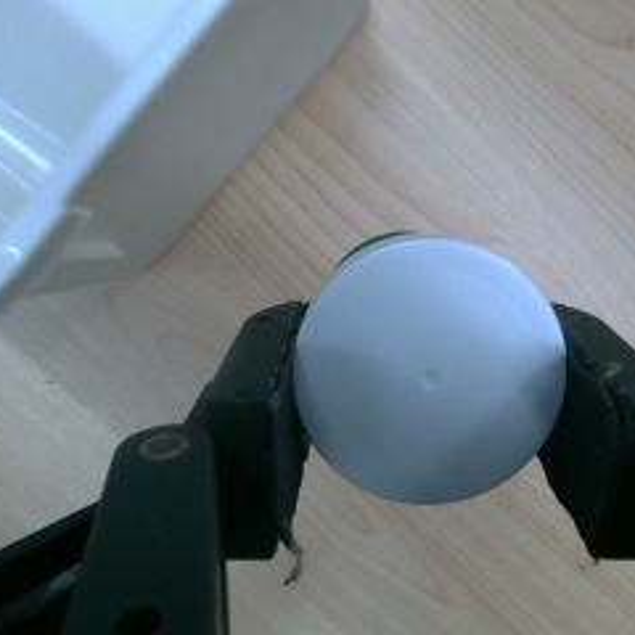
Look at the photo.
Could you tell me the width of the white-capped bottle seen at (429, 384)?
(A) 20 mm
(B) 40 mm

(B)

